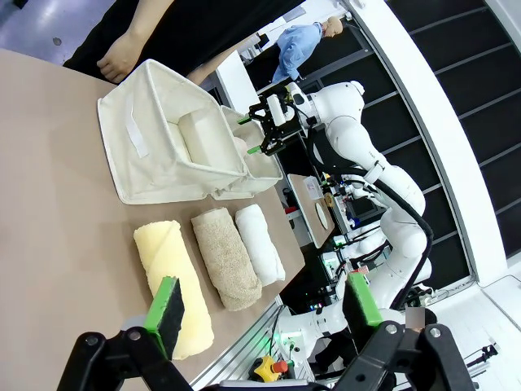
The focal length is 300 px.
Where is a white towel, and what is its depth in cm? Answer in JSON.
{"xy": [250, 220], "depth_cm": 77.8}
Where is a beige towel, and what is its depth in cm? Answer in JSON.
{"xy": [236, 281], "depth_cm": 55.8}
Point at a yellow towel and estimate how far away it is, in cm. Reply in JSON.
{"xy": [164, 254], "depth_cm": 41.7}
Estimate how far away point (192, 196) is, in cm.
64.3
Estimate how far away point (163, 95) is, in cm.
57.6
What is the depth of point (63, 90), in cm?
40.4
